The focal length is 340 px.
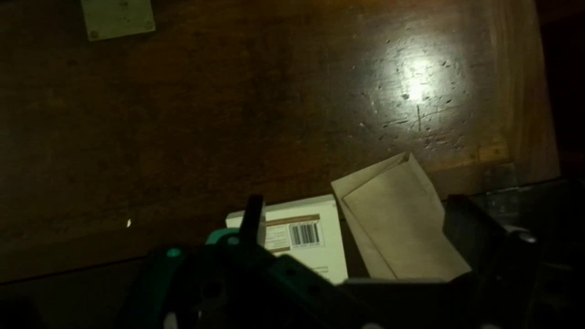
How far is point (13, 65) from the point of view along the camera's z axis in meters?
0.388

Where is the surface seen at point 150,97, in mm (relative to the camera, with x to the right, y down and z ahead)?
(-171, -83, 396)

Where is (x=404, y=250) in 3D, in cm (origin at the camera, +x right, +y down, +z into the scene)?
(13.6, 10.3, 41.7)

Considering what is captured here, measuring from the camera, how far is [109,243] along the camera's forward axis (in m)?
0.405

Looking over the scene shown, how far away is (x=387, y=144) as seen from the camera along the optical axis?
0.410 meters

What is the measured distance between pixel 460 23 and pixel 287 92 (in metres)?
0.227

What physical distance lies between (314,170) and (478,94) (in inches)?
8.75

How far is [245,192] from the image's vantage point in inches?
15.97

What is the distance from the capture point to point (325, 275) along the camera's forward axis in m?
0.392

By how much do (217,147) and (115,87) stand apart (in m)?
0.137

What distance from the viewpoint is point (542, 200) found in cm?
42.4

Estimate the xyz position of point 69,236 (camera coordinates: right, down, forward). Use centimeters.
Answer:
(-27.1, 8.3, 40.2)

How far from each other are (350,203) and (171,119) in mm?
236

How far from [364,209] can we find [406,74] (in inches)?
6.77

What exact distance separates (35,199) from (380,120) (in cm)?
42.2

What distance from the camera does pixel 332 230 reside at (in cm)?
38.0

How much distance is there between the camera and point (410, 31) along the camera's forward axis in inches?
15.93

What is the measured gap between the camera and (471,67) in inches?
16.15
